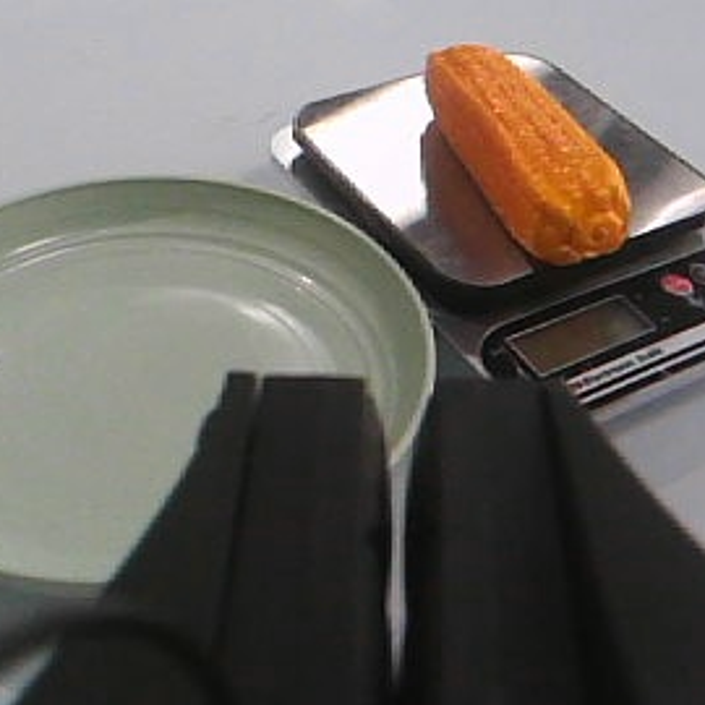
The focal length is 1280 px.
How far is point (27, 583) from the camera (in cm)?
36.1
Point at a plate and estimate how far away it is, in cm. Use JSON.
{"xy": [24, 382], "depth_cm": 44.6}
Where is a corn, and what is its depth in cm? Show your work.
Location: (552, 186)
Opposite edges: (476, 184), (573, 118)
Apparent span = sqrt((573 - 476)**2 + (184 - 118)**2) = 117 px
True span ~ 4.5 cm
Distance = focal length * true span / apparent span = 1280 * 4.5 / 117 = 49.2 cm
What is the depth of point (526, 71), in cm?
53.5
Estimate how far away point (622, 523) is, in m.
0.087
